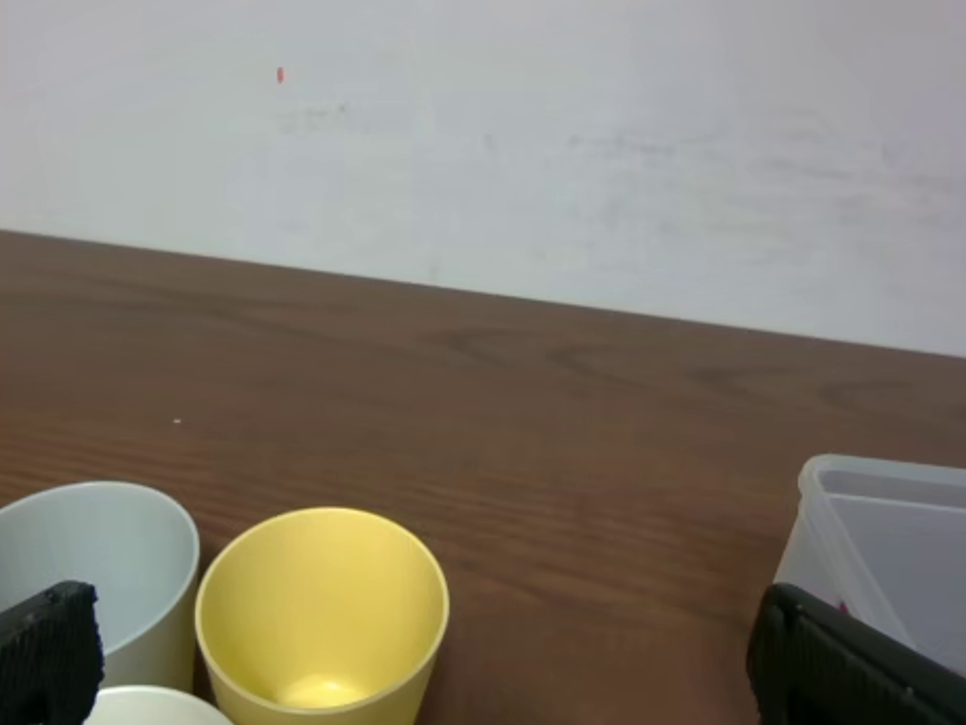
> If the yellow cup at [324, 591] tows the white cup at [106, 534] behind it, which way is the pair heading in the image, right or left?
Right
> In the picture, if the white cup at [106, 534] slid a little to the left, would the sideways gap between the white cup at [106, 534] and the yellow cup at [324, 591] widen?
Yes
